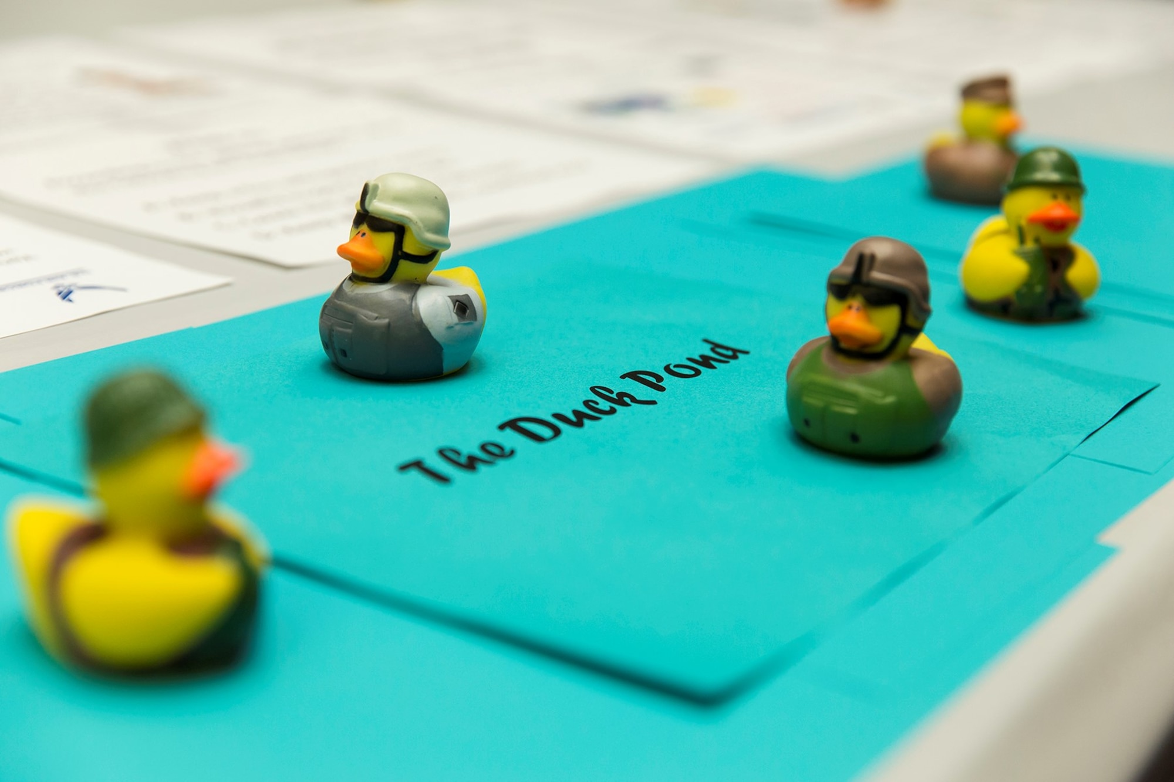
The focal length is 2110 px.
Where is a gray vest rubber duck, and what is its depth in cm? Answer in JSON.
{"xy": [400, 289], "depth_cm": 52.8}
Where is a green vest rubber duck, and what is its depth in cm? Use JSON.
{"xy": [873, 361], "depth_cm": 49.4}
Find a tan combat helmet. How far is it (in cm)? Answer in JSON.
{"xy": [887, 271], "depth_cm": 48.5}
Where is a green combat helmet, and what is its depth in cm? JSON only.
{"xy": [135, 416], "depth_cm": 37.8}
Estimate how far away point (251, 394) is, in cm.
52.7
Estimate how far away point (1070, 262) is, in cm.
61.7
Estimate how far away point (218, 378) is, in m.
0.538
